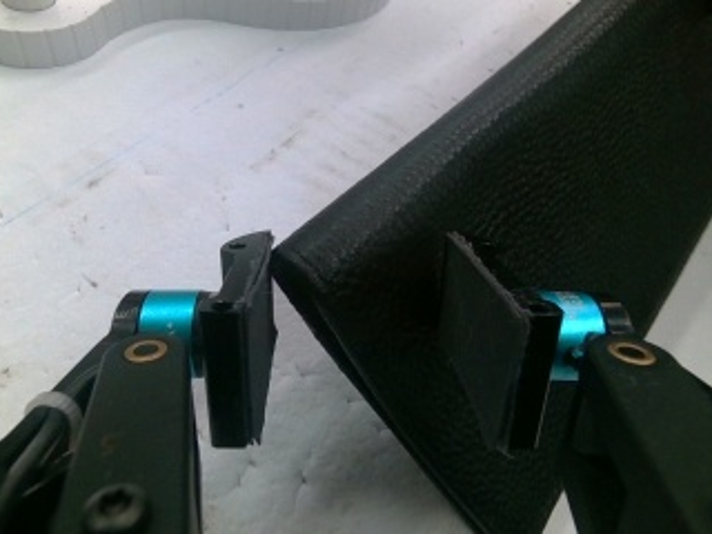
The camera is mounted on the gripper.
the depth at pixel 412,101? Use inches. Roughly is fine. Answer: approximately 9 inches
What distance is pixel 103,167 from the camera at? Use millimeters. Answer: approximately 164 millimeters
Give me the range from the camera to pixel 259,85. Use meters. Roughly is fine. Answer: approximately 0.21 meters
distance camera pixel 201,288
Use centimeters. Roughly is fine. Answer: approximately 15 centimeters
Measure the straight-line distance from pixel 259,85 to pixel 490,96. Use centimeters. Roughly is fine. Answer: approximately 12 centimeters
